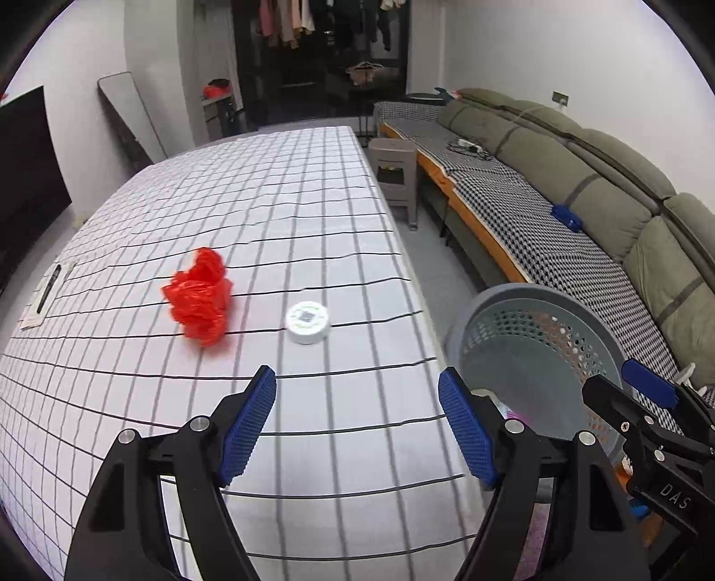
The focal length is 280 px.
Operator: What depth does the camera see point 281,81 at? I need it in cm.
Robot: The camera is 254.9cm from point 281,81.
Operator: What is the distance between the camera and the plastic stool at pixel 394,176? I need it in cm.
Robot: The plastic stool at pixel 394,176 sits about 151.9cm away.
Operator: closest to cam between the checked tablecloth at pixel 277,196 and the houndstooth cover at pixel 527,214?
Robot: The checked tablecloth is the nearer one.
Operator: I'm wondering how far point 240,198 is from the grid-cloth table at pixel 313,214. I need it in cm.
Robot: Around 16.3cm.
Operator: How far does the grid-cloth table at pixel 313,214 lie from the point of view of this shot? I need it in cm.
Robot: Estimated at 37.0cm.
Operator: How far is point 309,254 from me, looking through this camera? I need it in cm.
Robot: Close to 30.9cm.
Operator: 26cm — is point 404,477 closer than that to the camera? (yes/no)
Robot: yes
